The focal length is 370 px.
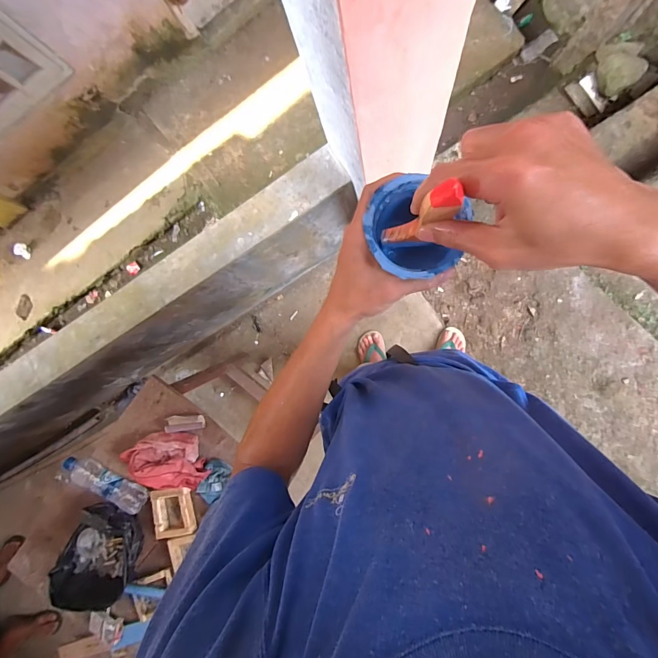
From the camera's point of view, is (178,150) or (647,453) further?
(178,150)

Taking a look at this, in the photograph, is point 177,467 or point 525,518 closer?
point 525,518

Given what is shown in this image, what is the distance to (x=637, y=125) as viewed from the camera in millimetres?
1462

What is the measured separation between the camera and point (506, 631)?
7.05 inches

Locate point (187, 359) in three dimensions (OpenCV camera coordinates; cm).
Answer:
(-59.3, 13.0, 153.4)

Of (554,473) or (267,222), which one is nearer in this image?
(554,473)

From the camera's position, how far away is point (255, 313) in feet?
4.86

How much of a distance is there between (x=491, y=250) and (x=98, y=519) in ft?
3.45

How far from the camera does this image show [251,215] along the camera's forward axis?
93.1 centimetres

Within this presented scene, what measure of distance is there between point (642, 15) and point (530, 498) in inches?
84.61

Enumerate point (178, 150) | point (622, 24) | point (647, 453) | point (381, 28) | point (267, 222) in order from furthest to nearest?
point (178, 150) > point (622, 24) > point (647, 453) > point (267, 222) > point (381, 28)

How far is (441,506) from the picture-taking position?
0.851 ft

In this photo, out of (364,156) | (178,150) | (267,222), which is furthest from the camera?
(178,150)

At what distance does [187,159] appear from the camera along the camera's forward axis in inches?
82.98

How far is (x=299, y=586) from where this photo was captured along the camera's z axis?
234 millimetres

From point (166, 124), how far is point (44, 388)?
67.75 inches

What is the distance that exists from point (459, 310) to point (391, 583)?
1.32 m

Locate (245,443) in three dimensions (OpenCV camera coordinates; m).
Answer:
(-0.097, 0.132, 0.424)

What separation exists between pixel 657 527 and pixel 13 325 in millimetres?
2912

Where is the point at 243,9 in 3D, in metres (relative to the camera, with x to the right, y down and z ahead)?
(-0.467, -1.746, 1.996)

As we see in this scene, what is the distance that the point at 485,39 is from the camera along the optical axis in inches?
70.80

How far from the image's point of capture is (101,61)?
179.8 centimetres

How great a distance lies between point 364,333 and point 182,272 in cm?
72.3
